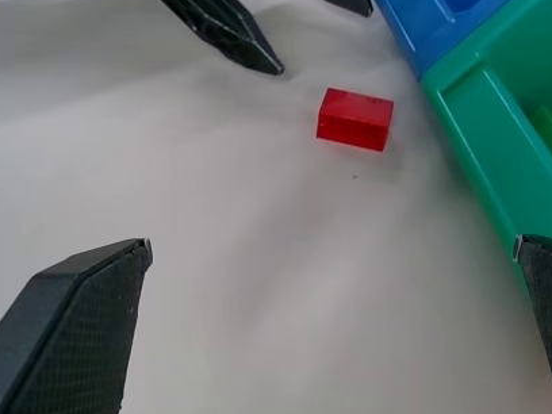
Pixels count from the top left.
> Looking at this photo, what's the depth of the spot at (68, 76) (cm)? Digits only.
28.1
> Estimate the distance from the camera to the spot at (61, 322). Report lengths in cm. Digits only.
6.8
> From the camera's viewpoint, is the spot at (177, 114) closer in than the spot at (238, 336)?
nope
> Depth to the spot at (325, 138), please. Report lengths in cm. Digits only.
25.3
> Could you tell me how far apart the spot at (177, 114) and the spot at (238, 336) really are (cm)? Digits only.
12.4
> If you measured straight from the spot at (68, 76) to the spot at (253, 35) with a ruler, what would you get (cm)? Digits only.
9.9
> Estimate the true distance between the spot at (61, 322) and the spot at (325, 138). Report lengths in cm. Digits only.
19.8
